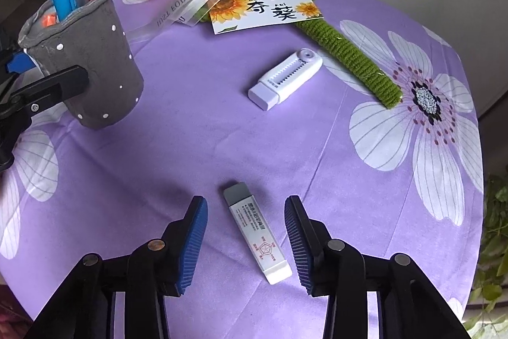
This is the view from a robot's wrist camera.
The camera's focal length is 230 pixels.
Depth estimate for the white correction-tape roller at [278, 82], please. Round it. 0.17 m
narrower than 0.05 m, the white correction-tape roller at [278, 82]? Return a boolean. True
